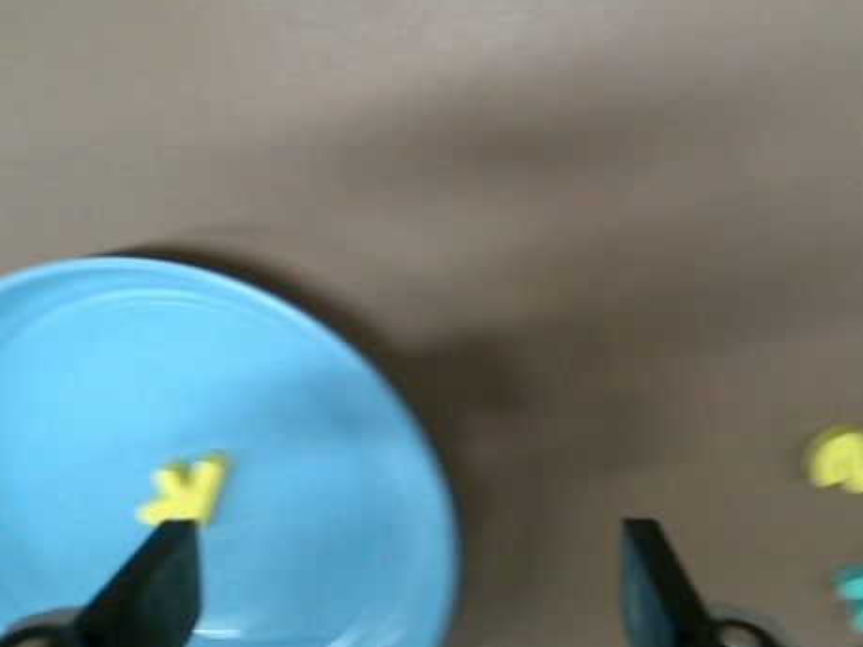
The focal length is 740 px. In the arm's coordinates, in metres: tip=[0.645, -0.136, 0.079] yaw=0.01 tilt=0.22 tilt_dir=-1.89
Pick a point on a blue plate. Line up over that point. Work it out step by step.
Blue plate: pixel (33, 407)
Spot straight below the gripper: (444, 371)
Gap right in the image: about -0.140 m
Gap up in the image: about -0.010 m
Image right, in the arm's axes = (cos(yaw), sin(yaw)) = (cos(0.01), sin(0.01)) = (1.000, 0.010)
Image up, in the arm's axes = (-sin(yaw), cos(yaw)) = (-0.010, 1.000)
Move = gap right * image right + gap up * image up = -0.140 * (1.000, 0.010) + (-0.010) * (-0.010, 1.000) = (-0.140, -0.011) m
Target = tip + move = (0.645, -0.136) + (-0.140, -0.011) = (0.505, -0.147) m
Distance to move = sqrt((-0.140)^2 + (-0.011)^2) = 0.140 m
Lined up to begin with (within 0.02 m)? 0.140 >= 0.02, so no
